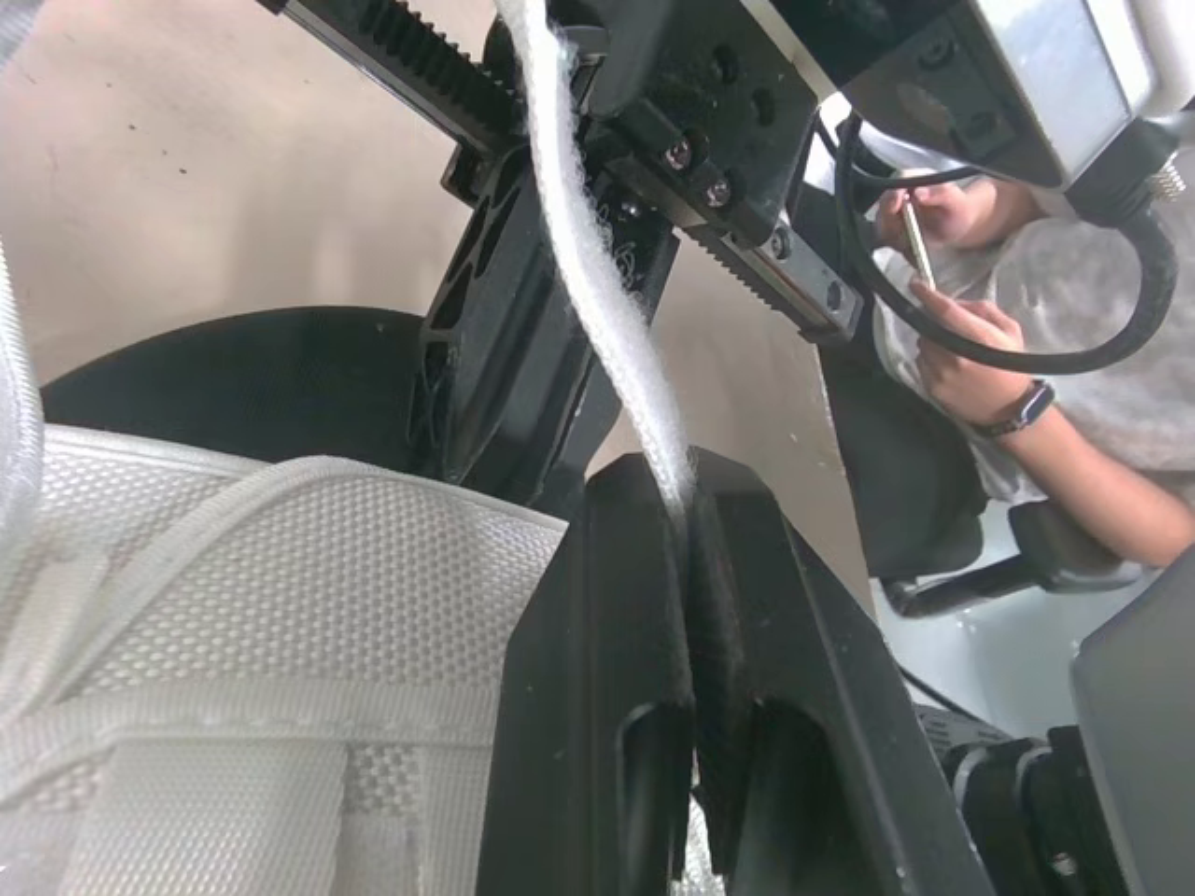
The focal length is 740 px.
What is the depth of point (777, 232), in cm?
12.6
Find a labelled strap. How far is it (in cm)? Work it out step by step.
Position in the image: (193, 816)
Opposite edges: (86, 818), (338, 818)
Apparent size = 338 - 86 = 252 px
True size ~ 2.3 cm
Distance = focal length * true size / apparent size = 740 * 2.3 / 252 = 6.8 cm
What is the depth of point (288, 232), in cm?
17.9
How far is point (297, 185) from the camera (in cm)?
18.8
